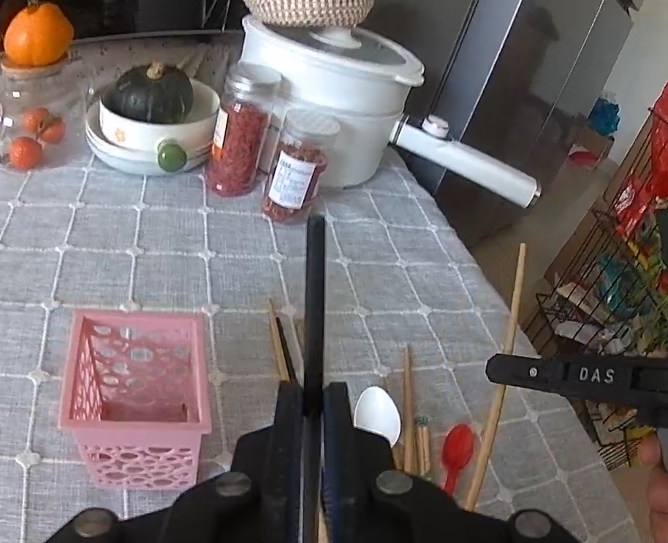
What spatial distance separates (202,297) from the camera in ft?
1.280

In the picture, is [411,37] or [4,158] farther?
[411,37]

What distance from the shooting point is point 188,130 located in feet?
1.506

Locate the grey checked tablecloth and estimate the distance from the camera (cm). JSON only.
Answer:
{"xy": [156, 255], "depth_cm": 40.7}

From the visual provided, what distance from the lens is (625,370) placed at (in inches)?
6.47

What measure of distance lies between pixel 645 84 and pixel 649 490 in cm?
277.4

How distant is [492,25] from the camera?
569mm

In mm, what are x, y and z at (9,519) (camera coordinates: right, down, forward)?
(-204, 158, 197)

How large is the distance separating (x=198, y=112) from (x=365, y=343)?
0.346 m

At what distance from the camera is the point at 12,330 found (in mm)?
295

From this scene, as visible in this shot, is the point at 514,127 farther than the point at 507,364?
Yes

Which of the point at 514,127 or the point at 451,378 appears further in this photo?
the point at 514,127

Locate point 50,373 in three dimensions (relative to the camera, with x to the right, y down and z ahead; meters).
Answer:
(-0.214, 0.077, 0.286)

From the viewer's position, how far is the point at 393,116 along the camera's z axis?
53.1 cm

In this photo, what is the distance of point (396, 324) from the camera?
44.1 cm

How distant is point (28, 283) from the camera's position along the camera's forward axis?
13.05 inches

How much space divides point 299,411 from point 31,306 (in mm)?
325

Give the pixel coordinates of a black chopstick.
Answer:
(315, 291)

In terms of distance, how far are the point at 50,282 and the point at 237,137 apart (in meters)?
0.243
